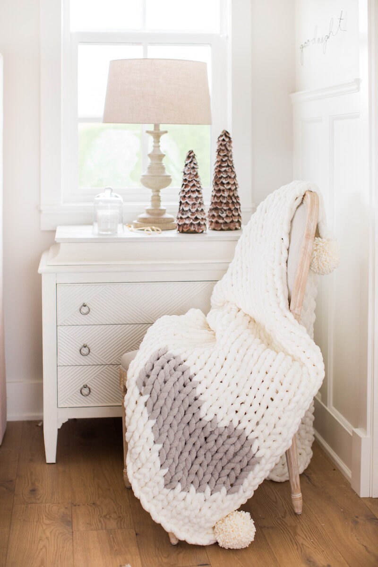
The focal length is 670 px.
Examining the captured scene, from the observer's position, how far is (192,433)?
194 centimetres

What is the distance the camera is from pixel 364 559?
73.3 inches

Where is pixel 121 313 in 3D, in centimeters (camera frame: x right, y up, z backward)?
(-25, -11, -244)

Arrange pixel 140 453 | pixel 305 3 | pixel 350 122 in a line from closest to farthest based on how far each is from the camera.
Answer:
pixel 140 453, pixel 350 122, pixel 305 3

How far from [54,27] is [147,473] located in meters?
1.84

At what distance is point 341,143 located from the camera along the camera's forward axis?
2.37m

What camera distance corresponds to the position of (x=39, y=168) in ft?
9.23

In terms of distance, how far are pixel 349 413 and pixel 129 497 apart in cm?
82

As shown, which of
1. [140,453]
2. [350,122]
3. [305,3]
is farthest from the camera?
[305,3]

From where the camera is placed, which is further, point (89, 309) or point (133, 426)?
point (89, 309)

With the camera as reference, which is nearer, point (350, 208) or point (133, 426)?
point (133, 426)

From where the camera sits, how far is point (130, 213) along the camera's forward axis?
9.55 ft

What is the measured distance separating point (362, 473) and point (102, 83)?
74.8 inches

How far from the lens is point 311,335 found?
231 centimetres

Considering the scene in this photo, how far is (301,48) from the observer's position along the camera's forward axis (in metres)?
2.80

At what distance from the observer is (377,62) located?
2.07 metres

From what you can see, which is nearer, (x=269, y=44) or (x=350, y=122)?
(x=350, y=122)

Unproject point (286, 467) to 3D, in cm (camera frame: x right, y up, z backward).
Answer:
(34, -64, -234)

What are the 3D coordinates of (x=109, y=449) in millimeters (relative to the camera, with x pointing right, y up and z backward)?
(-313, -652, -2641)

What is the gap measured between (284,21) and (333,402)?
161 centimetres

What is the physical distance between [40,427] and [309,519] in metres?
1.26

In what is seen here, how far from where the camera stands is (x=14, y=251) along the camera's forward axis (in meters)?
2.85

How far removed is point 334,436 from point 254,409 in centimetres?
70
